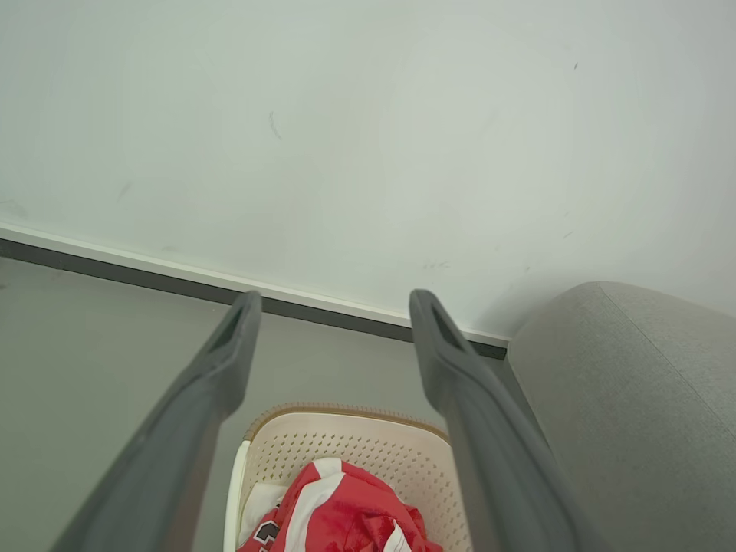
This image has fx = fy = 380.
Q1. How far away does the point at (128, 395) sit from the point where this was shot?
A: 10 in
B: 66 in
C: 19 in
D: 36 in
A1. C: 19 in

Q2. What distance separates the point at (658, 64) from the point at (504, 307)?
A: 19 in
B: 11 in
C: 33 in
A2. A: 19 in

Q3. In three-dimensional space, how far apart are the point at (226, 376) and the point at (263, 439)?
A: 31 in
B: 63 in
C: 16 in
D: 125 in
A3. C: 16 in

Q4. I'm trying to tell which is farther from the camera, the point at (263, 439) or the point at (491, 169).
A: the point at (491, 169)
B: the point at (263, 439)
A4. A: the point at (491, 169)

Q5. Distance of the point at (226, 376) from the lens?
A: 3 in
B: 2 in
A5. A: 3 in

Q6. I'd like to know the distance between the point at (491, 169) and the point at (318, 105).
A: 3 in
B: 12 in
C: 7 in
D: 5 in
A6. B: 12 in

